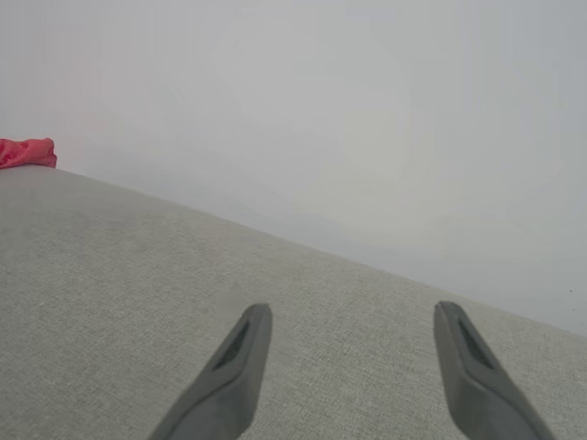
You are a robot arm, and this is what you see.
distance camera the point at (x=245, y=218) about 24.3 inches
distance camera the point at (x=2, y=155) about 20.5 inches
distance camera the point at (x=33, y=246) about 14.5 inches
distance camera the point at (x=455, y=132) about 16.5 inches
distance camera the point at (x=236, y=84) about 20.8 inches
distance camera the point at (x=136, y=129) about 25.6 inches
